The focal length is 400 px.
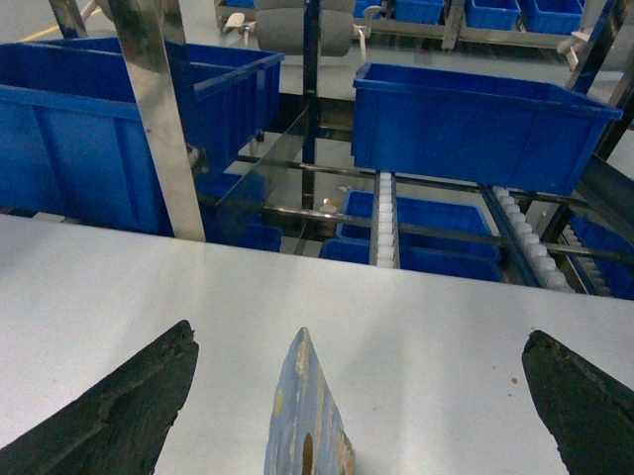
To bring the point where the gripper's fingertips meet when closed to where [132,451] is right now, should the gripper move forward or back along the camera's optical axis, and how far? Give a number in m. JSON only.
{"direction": "back", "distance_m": 0.027}

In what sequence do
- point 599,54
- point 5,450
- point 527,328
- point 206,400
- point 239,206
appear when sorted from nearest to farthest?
point 5,450, point 206,400, point 527,328, point 239,206, point 599,54

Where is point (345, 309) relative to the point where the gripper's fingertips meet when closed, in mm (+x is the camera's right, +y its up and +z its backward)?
(9, -37, -281)

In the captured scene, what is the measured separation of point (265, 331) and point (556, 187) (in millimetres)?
678

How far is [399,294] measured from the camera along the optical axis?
0.399 metres

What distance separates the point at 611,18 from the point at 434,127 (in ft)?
1.580

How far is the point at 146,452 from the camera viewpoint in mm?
79

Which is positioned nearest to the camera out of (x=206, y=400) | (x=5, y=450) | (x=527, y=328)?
(x=5, y=450)

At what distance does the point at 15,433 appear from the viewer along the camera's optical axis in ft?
0.939

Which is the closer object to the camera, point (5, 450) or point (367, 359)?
point (5, 450)

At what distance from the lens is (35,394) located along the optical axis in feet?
1.013

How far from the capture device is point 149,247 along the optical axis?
42.9cm

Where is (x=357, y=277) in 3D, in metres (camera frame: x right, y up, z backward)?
(0.032, -0.032, -0.412)

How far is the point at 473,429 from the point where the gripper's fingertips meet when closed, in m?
0.253

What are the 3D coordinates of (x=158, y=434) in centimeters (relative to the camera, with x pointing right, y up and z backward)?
(-3.5, -4.0, -8.4)

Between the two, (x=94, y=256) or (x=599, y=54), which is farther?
(x=599, y=54)

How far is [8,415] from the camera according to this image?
296 millimetres

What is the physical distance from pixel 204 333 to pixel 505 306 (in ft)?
0.952

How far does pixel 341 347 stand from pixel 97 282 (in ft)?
0.826

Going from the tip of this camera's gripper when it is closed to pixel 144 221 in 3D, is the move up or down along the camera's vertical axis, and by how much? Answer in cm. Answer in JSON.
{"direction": "up", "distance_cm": 5.7}

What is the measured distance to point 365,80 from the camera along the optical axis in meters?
0.713

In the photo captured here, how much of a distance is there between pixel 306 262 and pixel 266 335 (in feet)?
0.326

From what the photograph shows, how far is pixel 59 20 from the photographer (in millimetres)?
1057

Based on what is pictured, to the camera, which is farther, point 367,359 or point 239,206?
point 239,206

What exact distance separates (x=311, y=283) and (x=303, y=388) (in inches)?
9.68

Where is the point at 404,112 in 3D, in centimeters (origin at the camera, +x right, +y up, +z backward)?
(14.5, 25.1, -73.5)

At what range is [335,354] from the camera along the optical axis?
0.345 m
